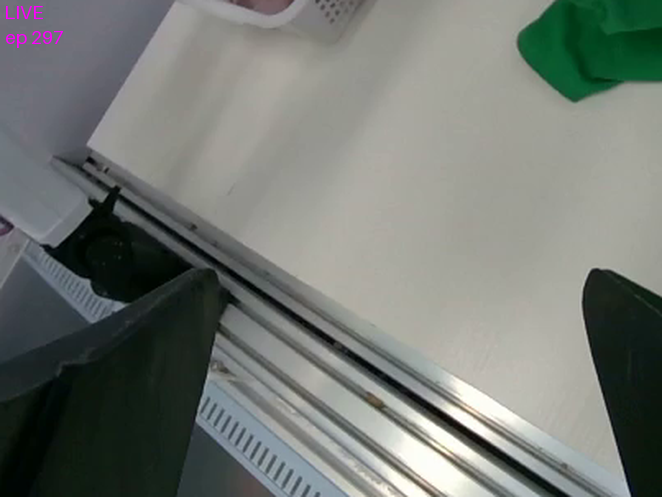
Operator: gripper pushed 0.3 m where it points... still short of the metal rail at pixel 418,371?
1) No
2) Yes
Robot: 1
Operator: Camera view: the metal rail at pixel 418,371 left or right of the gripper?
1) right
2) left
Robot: 1
